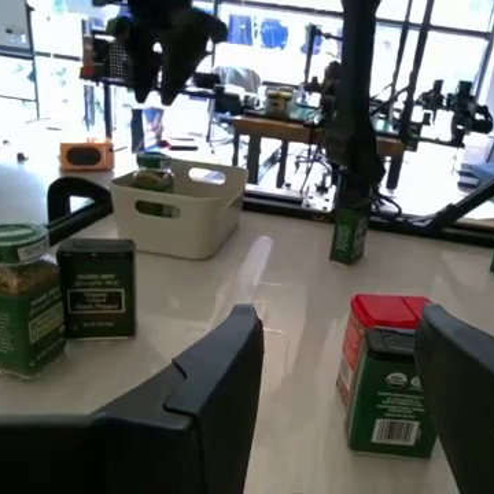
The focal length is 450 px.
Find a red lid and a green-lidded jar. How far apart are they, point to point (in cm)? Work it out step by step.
Red lid: pixel (391, 310), depth: about 32.4 cm
Green-lidded jar: pixel (13, 273), depth: about 33.2 cm
Gap in the image plane: about 28.4 cm
Depth gap = 33.2 - 32.4 = 0.8 cm
Straight-line distance = sqrt(gap in the image plane^2 + depth gap^2) = sqrt(28.4^2 + 0.8^2) = 28.4 cm
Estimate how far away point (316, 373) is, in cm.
42.7
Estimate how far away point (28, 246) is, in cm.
33.1
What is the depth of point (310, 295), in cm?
58.2
